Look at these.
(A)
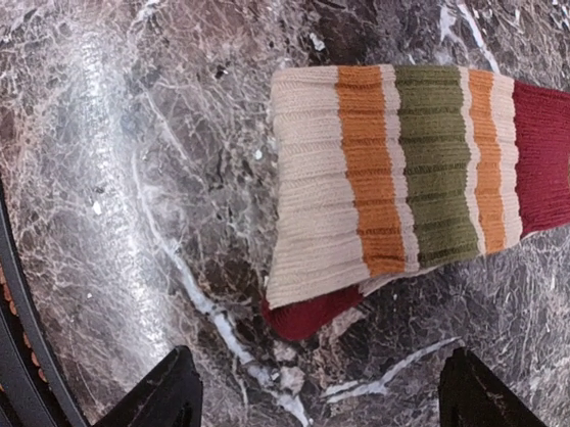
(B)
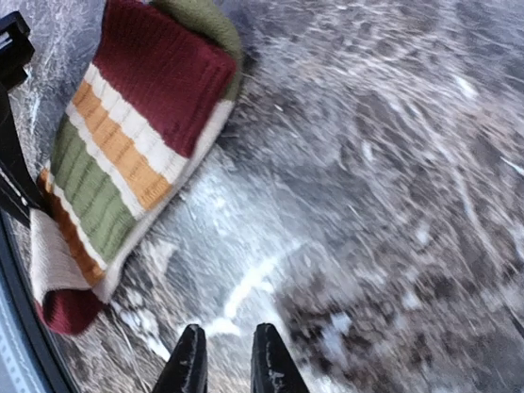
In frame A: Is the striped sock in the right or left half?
Right
